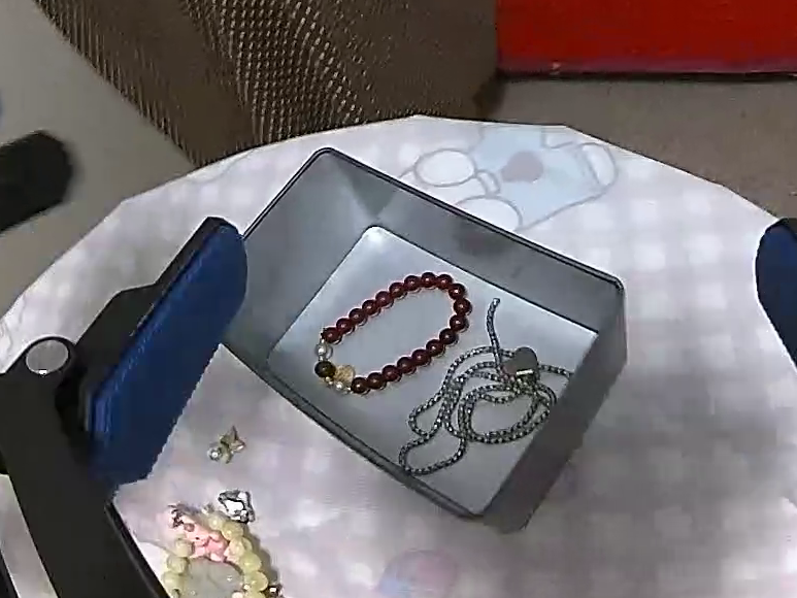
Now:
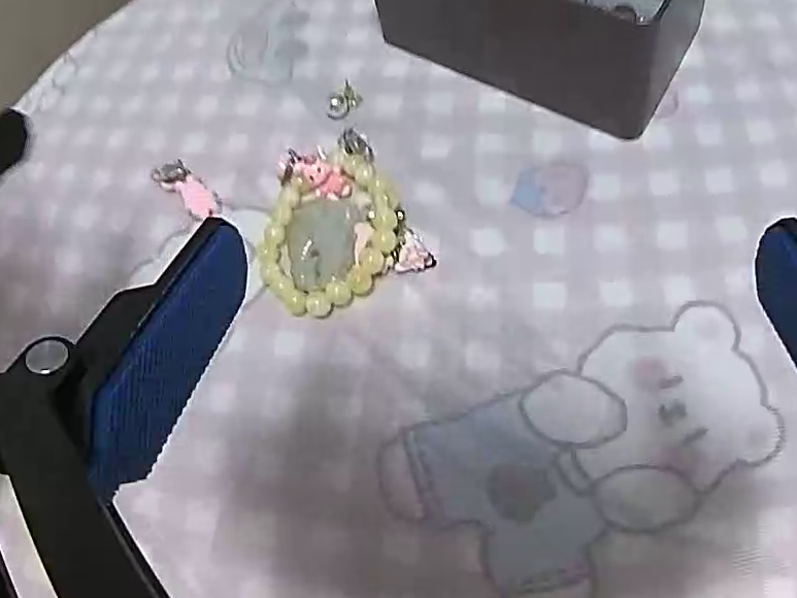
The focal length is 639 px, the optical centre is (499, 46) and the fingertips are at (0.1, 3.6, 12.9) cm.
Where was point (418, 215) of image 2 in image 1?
[292, 585]
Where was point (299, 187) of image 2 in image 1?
[186, 543]
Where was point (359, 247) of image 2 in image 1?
out of view
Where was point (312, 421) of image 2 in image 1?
out of view
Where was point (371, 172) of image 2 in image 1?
[245, 545]
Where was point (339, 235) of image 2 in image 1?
out of view
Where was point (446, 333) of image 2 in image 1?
out of view
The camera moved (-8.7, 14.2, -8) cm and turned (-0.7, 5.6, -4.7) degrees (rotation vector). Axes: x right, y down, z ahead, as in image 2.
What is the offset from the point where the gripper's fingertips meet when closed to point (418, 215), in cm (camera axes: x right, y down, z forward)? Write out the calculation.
Match in image 1: (292, 585)
Lens distortion: too large to triangulate
Depth ≈ 25.3 cm
Right of the camera ≈ -3.3 cm
Down from the camera ≈ 6.9 cm
Offset = (right, down, depth) − fingertips = (-3.3, 6.9, 25.3) − (0.1, 3.6, 12.9) = (-3.4, 3.3, 12.4) cm
Between the fingers? no
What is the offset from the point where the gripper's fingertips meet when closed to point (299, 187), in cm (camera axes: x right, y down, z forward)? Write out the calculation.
Match in image 1: (186, 543)
Lens distortion: too large to triangulate
Depth ≈ 25.7 cm
Right of the camera ≈ -8.5 cm
Down from the camera ≈ 6.0 cm
Offset = (right, down, depth) − fingertips = (-8.5, 6.0, 25.7) − (0.1, 3.6, 12.9) = (-8.6, 2.4, 12.8) cm
Between the fingers? no
